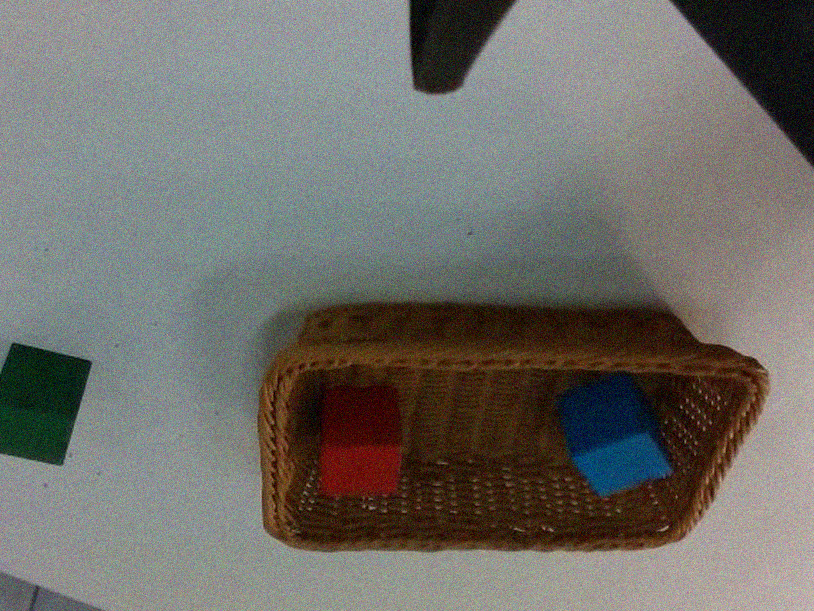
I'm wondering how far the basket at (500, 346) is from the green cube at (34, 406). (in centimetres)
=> Straight line: 28.0 centimetres.
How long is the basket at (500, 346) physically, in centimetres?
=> Around 29.5 centimetres long.
